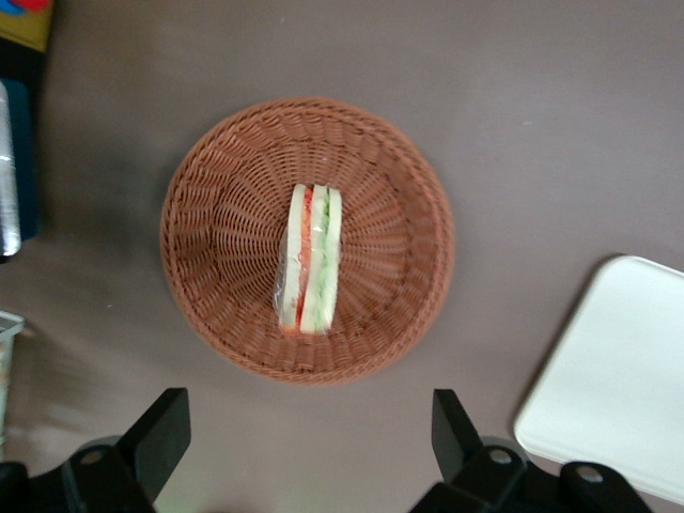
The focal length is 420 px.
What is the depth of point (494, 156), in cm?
43.8
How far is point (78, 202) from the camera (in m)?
0.47
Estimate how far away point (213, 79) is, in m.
0.43
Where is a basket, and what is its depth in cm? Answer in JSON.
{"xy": [224, 219], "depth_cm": 45.8}
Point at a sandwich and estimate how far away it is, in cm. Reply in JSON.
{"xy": [307, 294], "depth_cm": 38.0}
